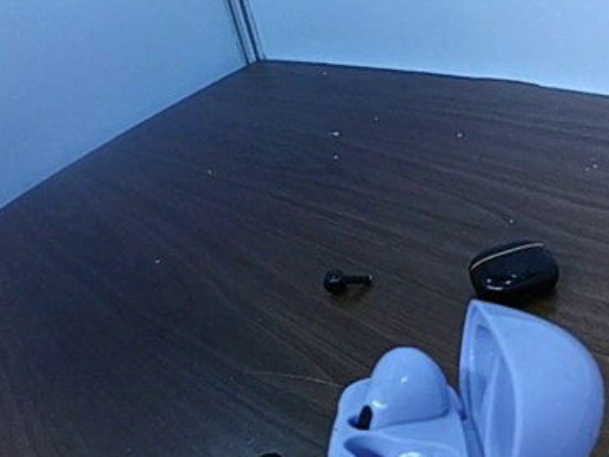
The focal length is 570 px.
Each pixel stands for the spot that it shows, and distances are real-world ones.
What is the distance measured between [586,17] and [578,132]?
0.15 m

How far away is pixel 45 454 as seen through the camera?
330 millimetres

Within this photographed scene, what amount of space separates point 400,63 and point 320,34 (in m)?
0.15

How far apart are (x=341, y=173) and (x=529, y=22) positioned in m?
0.28

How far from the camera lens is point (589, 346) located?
283 mm

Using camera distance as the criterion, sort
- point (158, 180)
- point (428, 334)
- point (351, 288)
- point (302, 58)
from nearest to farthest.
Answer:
point (428, 334) < point (351, 288) < point (158, 180) < point (302, 58)

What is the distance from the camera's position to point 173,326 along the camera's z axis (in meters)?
0.41

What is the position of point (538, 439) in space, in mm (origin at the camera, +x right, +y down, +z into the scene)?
(28, 26, 62)

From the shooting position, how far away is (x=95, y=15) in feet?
2.55

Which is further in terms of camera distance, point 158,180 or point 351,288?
point 158,180

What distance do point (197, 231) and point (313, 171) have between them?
0.13 metres

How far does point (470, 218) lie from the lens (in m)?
0.41

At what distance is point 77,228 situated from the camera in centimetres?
59.0

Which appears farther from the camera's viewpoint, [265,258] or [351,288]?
[265,258]

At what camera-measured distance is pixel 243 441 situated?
0.998 feet

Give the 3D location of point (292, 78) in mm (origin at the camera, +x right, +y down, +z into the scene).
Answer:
(-21, -216, 802)

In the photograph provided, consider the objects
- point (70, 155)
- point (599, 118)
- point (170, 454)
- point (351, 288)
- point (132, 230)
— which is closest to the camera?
point (170, 454)

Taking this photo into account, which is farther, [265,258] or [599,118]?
[599,118]

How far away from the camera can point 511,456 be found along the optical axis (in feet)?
0.20

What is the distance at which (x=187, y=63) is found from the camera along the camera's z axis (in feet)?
2.97

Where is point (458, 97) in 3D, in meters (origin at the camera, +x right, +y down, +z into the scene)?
(0.169, -0.146, 0.597)

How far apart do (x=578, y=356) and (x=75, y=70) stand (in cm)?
84.5

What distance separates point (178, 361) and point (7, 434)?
0.14m
